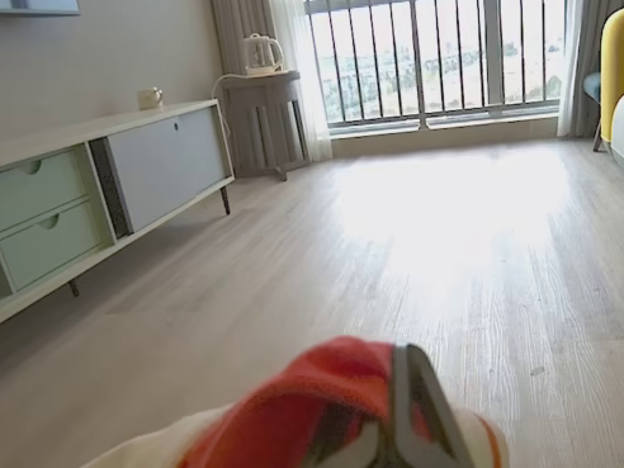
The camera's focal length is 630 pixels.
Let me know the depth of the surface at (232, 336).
Close to 163cm.
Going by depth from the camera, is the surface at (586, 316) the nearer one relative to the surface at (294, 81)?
Yes.
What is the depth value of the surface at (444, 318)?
Somewhere near 150cm.
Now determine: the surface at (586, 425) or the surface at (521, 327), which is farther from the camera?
The surface at (521, 327) lies farther out.
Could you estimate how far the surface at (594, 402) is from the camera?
Close to 107cm.
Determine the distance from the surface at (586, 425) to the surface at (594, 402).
About 7cm.
